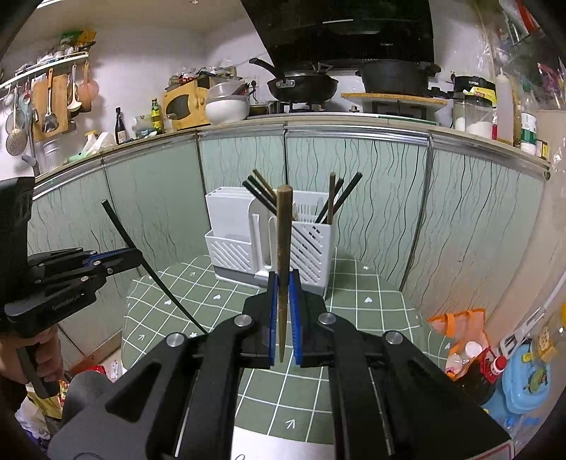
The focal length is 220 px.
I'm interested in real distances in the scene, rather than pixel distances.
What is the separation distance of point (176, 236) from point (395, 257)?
2.905 feet

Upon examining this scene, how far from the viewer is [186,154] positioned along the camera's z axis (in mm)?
856

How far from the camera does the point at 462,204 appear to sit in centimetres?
43.9

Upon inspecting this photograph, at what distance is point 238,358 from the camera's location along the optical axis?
6.3cm

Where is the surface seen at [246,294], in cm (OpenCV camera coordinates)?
(-6.8, 13.3, 41.2)

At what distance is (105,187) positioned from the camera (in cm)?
57.1

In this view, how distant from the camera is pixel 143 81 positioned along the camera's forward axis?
946 mm

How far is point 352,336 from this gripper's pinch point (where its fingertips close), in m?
0.066

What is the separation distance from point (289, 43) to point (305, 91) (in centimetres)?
43.6

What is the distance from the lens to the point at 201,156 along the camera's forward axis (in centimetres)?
90.5

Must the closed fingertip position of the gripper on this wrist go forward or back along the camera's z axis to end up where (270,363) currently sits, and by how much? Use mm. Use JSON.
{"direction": "back", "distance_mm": 63}

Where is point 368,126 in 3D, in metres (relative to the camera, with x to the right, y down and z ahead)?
(0.241, -0.277, 0.520)

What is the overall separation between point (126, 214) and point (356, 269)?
0.791 metres

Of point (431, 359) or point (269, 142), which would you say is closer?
point (431, 359)

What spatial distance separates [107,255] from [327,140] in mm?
610

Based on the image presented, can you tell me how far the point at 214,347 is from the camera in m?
0.064

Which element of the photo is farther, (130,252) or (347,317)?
(347,317)

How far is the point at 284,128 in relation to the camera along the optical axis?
0.656m

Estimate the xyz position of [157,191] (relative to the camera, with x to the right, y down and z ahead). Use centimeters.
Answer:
(-49.9, -14.2, 77.5)

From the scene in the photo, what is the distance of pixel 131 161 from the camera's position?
64.0 centimetres

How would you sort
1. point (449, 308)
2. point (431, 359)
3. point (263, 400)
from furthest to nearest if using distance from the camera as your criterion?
point (449, 308)
point (431, 359)
point (263, 400)

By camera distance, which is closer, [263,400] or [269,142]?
[263,400]

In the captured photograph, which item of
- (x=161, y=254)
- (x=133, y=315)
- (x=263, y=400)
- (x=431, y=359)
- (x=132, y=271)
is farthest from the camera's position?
(x=161, y=254)

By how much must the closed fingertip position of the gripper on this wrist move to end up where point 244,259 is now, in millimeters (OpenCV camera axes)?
(-69, 25, 271)

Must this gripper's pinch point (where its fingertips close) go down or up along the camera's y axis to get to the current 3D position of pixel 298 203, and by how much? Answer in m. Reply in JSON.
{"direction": "up", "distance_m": 0.079}

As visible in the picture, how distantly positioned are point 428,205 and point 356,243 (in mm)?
274

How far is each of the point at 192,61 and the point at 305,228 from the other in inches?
65.28
